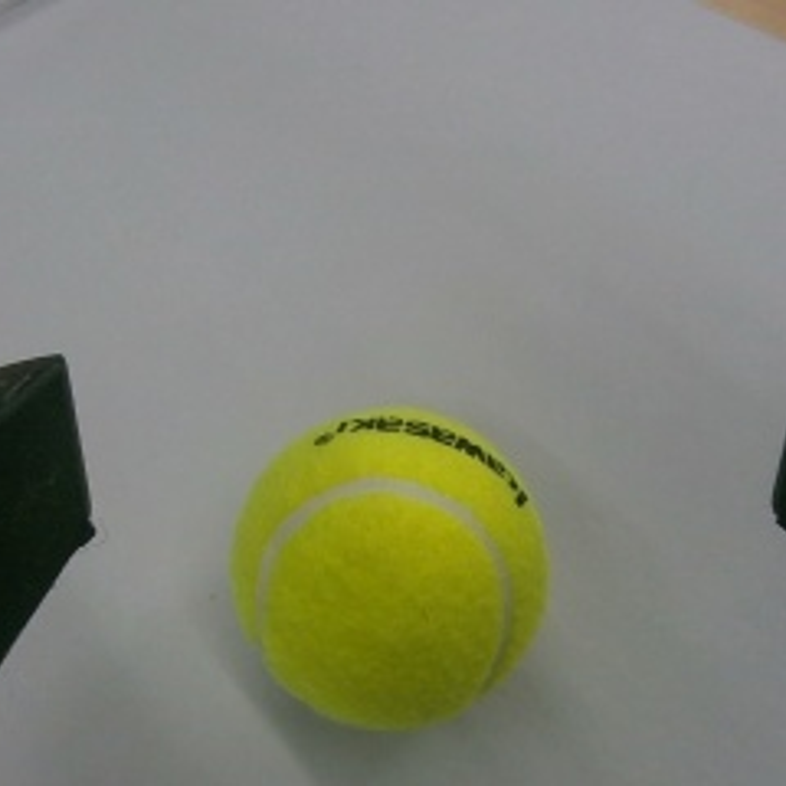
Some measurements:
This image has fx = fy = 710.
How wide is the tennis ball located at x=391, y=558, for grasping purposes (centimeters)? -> About 6.3 cm across.
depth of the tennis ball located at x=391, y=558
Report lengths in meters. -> Roughly 0.125 m.
